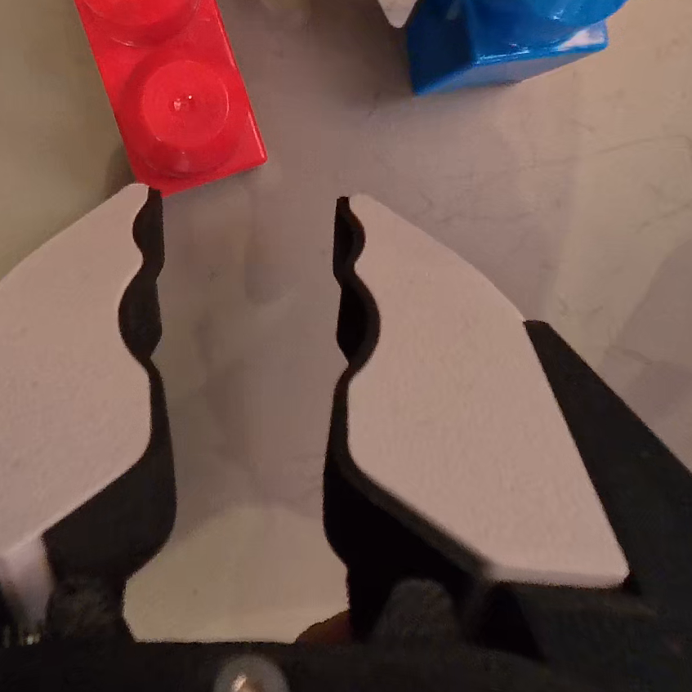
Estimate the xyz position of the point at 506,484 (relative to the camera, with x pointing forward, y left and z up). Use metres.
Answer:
(0.078, -0.016, -0.014)

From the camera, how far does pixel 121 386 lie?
0.265 ft

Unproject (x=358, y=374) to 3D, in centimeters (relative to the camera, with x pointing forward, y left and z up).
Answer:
(8.7, -0.1, -0.3)

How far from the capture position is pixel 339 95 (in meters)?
0.170

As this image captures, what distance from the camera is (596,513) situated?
0.076 meters

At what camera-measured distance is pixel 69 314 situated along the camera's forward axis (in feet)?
0.293

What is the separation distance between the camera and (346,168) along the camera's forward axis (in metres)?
0.174

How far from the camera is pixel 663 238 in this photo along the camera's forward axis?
0.653 ft

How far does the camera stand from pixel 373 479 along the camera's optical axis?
76 mm

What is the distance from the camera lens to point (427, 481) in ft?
0.251

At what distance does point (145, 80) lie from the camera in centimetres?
12.3
